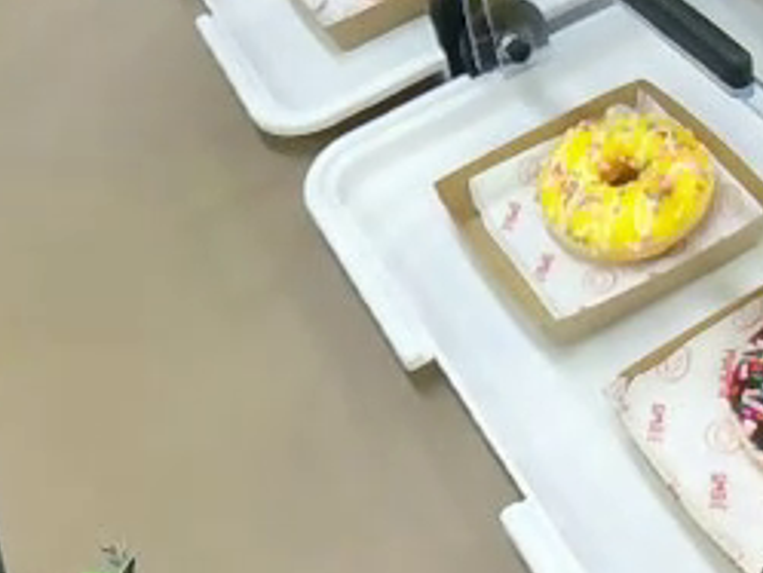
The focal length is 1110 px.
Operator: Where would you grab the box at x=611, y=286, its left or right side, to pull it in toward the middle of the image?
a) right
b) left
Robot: b)
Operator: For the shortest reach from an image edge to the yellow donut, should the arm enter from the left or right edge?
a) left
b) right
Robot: b)
